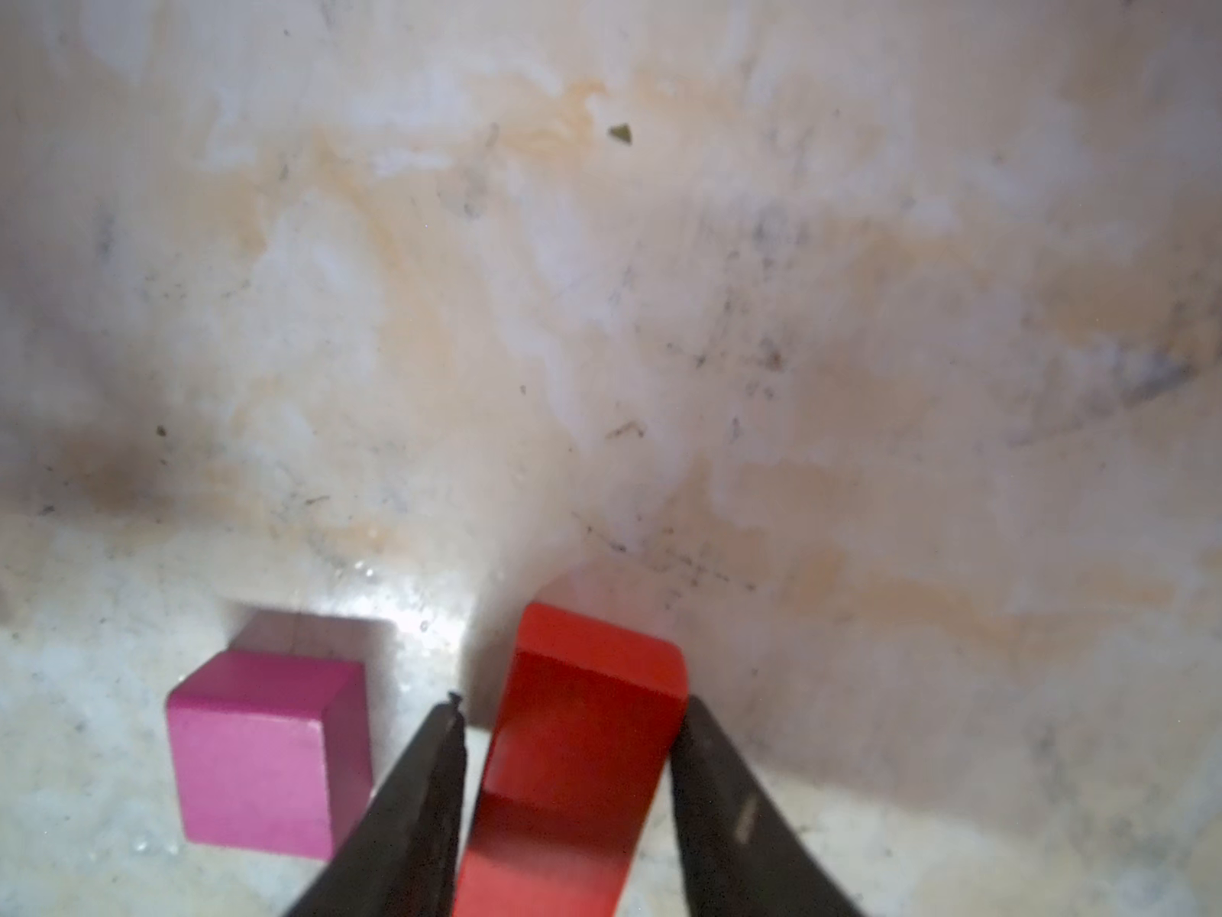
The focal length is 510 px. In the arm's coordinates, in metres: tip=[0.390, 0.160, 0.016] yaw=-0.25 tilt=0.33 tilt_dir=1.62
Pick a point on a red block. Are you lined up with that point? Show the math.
Red block: at (584, 795)
Where the gripper would land: (561, 746)
Offset right in the image ≈ 0.005 m
Offset up in the image ≈ -0.003 m
Image right, in the arm's axes = (cos(yaw), sin(yaw)) = (cos(-0.25), sin(-0.25)) = (0.969, -0.247)
Image up, in the arm's axes = (-sin(yaw), cos(yaw)) = (0.247, 0.969)
Move = offset right × image right + offset up × image up = 0.005 × (0.969, -0.247) + (-0.003) × (0.247, 0.969) = (0.004, -0.004) m
Goal = tip + move = (0.390, 0.160) + (0.004, -0.004) = (0.394, 0.156) m
Distance to move = √(0.004² + (-0.004)²) = 0.006 m
Lined up (within 0.02 m)? 0.006 < 0.02, so yes
